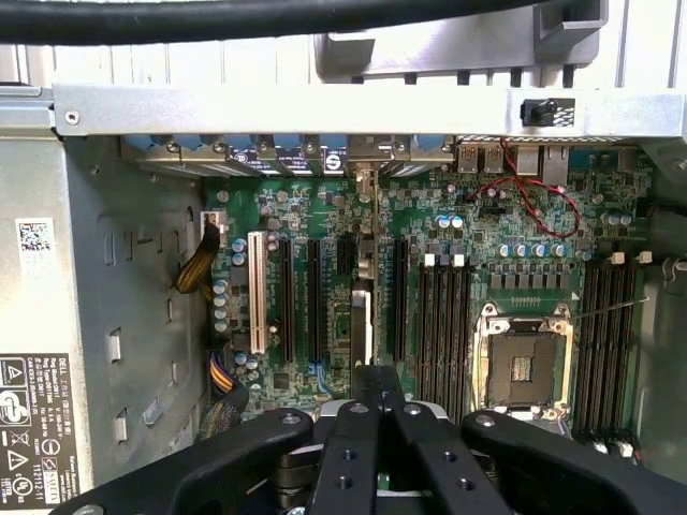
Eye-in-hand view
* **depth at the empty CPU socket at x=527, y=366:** 319 mm
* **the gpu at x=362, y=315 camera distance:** 232 mm
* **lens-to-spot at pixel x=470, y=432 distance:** 98 mm
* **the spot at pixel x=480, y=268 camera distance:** 308 mm
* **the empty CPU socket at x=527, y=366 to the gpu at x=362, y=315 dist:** 163 mm
